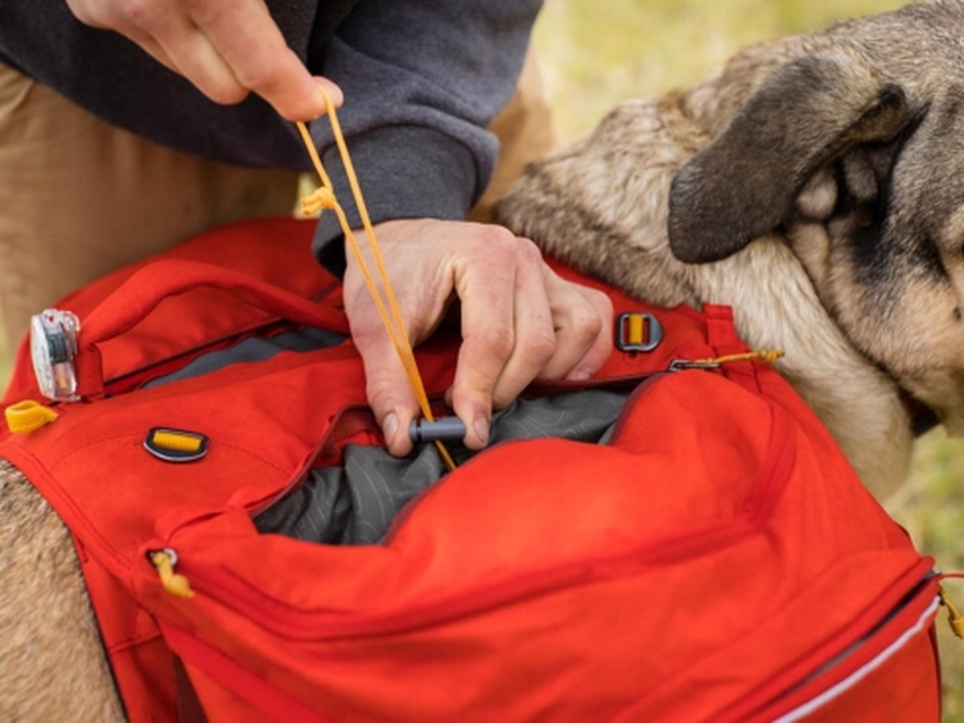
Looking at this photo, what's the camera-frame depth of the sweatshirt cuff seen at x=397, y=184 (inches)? 25.9 inches
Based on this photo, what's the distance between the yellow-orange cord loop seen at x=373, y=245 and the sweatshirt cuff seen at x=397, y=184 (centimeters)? 9.1 centimeters
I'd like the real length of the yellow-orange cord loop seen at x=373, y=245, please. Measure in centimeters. 14.4 centimeters
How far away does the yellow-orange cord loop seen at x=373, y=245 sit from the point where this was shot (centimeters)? 57.3 centimeters
